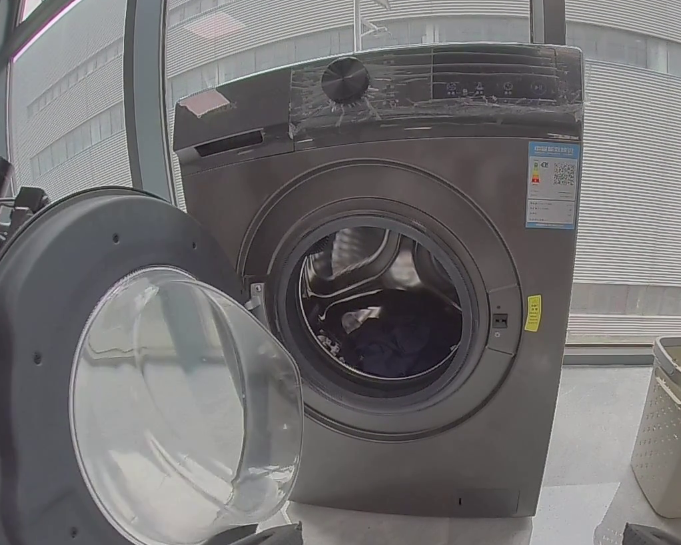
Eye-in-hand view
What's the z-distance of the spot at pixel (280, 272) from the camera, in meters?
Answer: 0.558m.
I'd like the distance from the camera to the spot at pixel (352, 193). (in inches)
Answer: 19.3in.
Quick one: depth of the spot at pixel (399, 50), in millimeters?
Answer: 417mm.
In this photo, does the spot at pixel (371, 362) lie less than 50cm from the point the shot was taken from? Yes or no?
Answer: No.
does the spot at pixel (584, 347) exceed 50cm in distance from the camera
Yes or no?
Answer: Yes.
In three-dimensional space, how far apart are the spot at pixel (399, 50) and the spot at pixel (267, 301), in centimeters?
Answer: 40.6cm.
